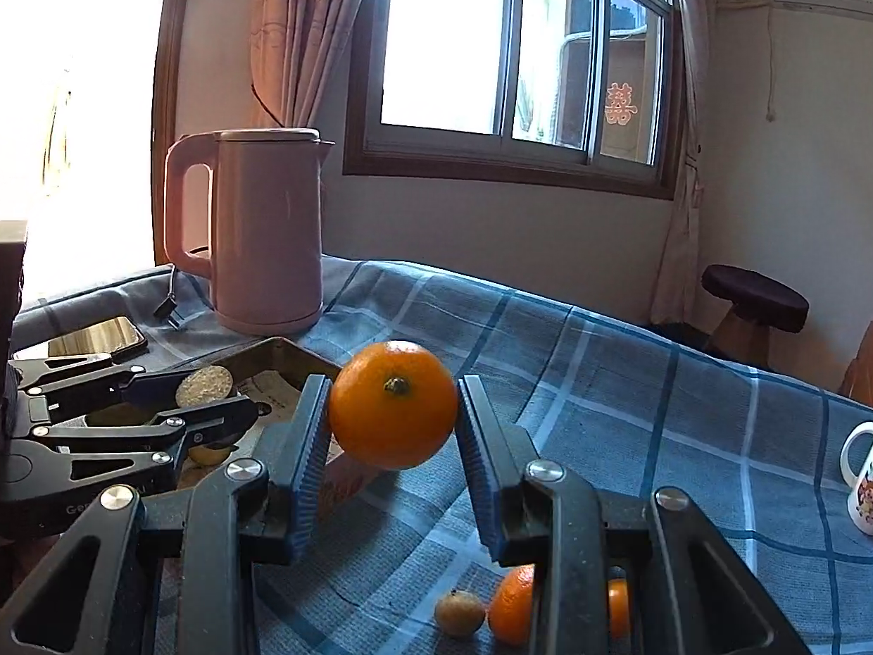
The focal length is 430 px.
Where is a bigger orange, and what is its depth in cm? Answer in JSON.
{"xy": [391, 408], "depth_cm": 9.8}
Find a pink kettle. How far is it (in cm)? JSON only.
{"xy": [262, 268], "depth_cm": 46.4}
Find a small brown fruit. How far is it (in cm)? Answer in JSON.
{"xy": [461, 611], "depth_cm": 16.8}
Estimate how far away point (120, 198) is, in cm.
200.9
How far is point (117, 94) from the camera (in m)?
1.896
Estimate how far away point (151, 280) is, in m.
0.508
